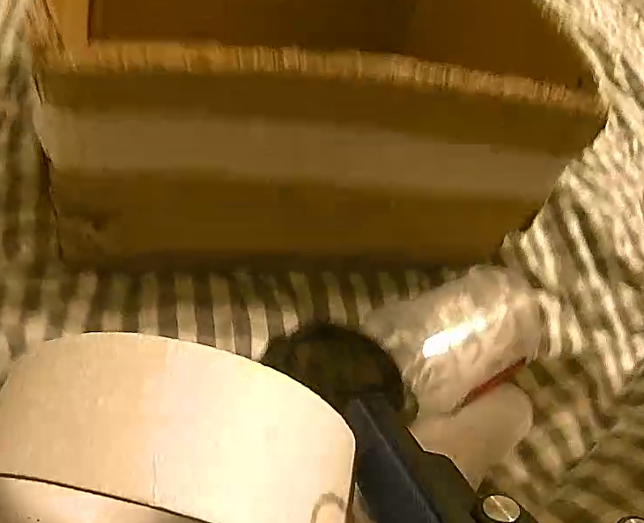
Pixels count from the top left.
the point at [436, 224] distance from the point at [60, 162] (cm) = 18.1
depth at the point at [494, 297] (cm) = 27.4
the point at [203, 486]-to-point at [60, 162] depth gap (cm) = 11.2
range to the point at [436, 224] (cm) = 27.3
